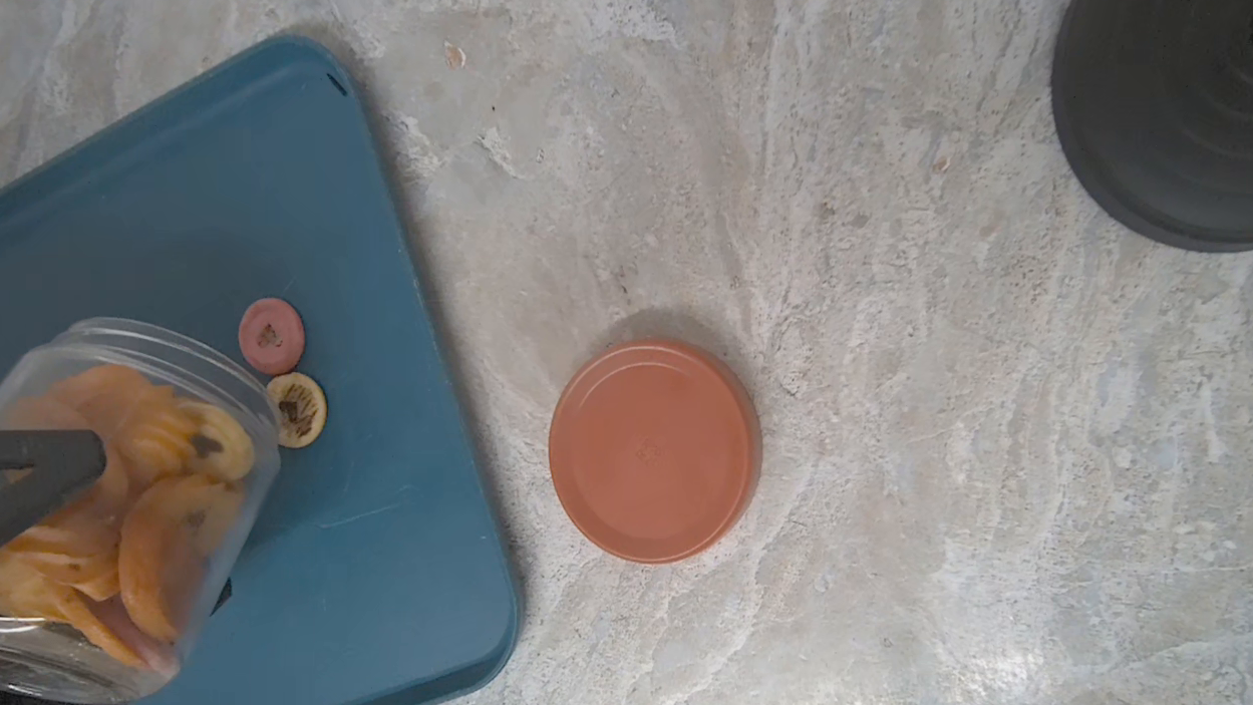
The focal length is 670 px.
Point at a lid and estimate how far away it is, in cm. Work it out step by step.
Pixel: (654, 447)
Edge pixels: (548, 451), (760, 451)
Apparent size = 760 - 548 = 212 px
Physical size ≈ 8.4 cm
Depth = focal length * physical size / apparent size = 670 * 8.4 / 212 = 26.5 cm
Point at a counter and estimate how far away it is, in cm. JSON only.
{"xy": [915, 538], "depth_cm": 26.3}
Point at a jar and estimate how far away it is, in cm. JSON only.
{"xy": [112, 477], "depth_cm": 22.7}
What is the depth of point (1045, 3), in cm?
24.0
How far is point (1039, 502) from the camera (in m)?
0.25
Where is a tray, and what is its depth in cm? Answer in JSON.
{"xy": [353, 558], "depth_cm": 30.4}
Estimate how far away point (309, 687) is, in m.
0.32
